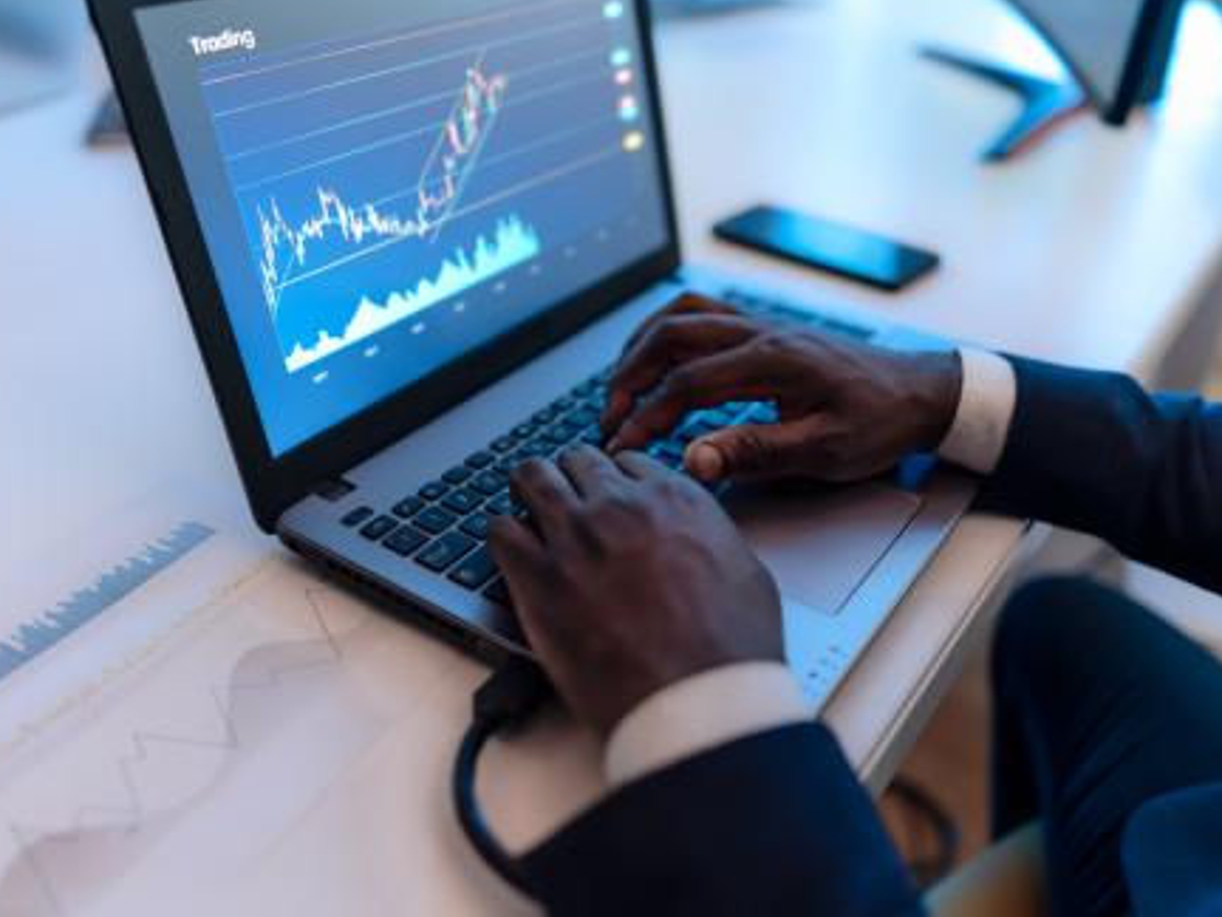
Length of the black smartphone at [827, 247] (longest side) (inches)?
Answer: 6.1 inches
